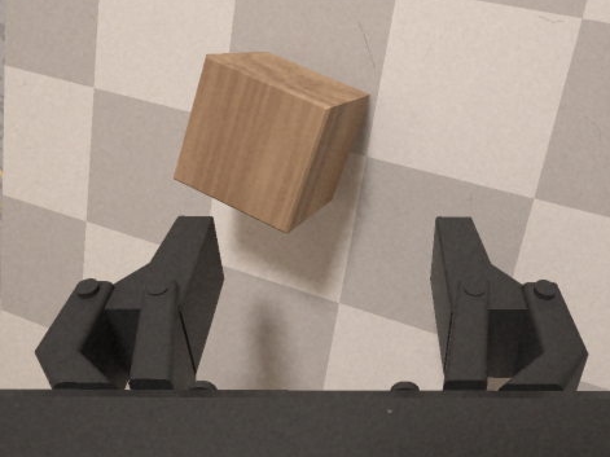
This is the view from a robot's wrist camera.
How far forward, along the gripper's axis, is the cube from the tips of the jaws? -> Around 1.1 cm to go.
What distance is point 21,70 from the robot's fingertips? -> The gap is 14.1 cm.
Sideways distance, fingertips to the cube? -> Looks like 1.4 cm left.
